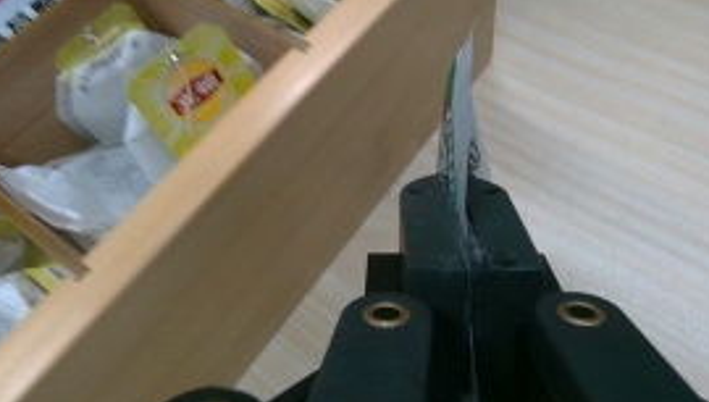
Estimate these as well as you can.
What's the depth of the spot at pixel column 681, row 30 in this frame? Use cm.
approximately 21.7 cm
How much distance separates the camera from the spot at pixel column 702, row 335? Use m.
approximately 0.161 m
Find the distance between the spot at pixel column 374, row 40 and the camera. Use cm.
approximately 14.4 cm
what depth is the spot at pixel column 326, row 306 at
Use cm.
approximately 18.5 cm
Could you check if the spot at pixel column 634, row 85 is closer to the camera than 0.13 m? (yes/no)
no
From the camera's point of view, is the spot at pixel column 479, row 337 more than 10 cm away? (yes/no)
no
